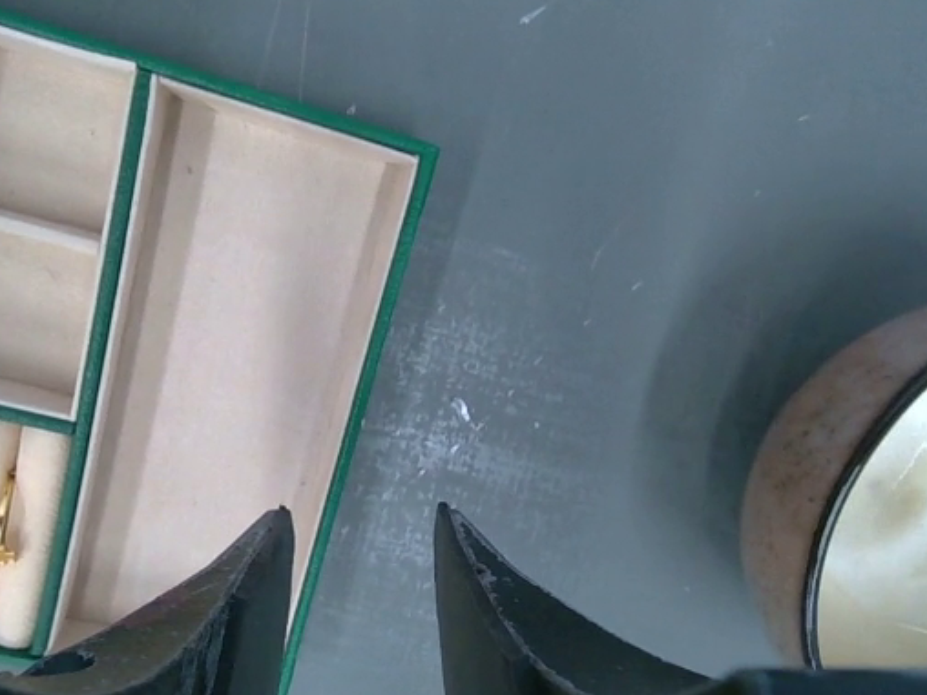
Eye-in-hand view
> whats the distance to the tan bowl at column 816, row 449 from the gripper fingers
(Unit: metres)
roughly 0.107 m
> For the box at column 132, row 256, what's the left/right correction for the gripper? (Unit: metres)
left: 0.056 m
> What depth would a depth sensor at the camera report for the box? (Unit: metres)
roughly 0.173 m
